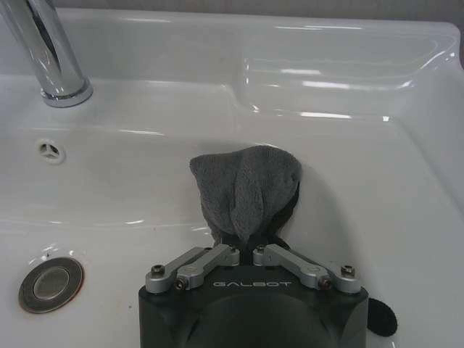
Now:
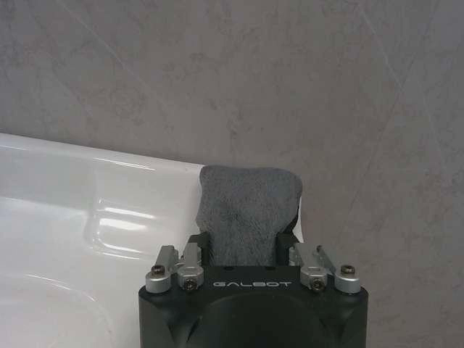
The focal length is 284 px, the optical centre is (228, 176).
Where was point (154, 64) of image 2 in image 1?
out of view
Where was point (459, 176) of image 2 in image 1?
out of view
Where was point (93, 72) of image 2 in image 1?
out of view
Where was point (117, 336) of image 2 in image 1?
[320, 171]
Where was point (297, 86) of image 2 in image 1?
out of view
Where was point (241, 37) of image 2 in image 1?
out of view
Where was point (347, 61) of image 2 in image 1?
out of view
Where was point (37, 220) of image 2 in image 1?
[189, 96]
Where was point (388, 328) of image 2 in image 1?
out of view
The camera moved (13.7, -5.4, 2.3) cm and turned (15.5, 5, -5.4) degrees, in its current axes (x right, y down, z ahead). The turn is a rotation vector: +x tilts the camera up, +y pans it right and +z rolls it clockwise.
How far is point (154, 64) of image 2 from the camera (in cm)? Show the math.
In image 1: out of view, so can't triangulate
Estimated depth ≈ 27.3 cm
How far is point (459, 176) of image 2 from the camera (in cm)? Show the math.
In image 1: out of view, so can't triangulate
Estimated depth ≈ 32.2 cm
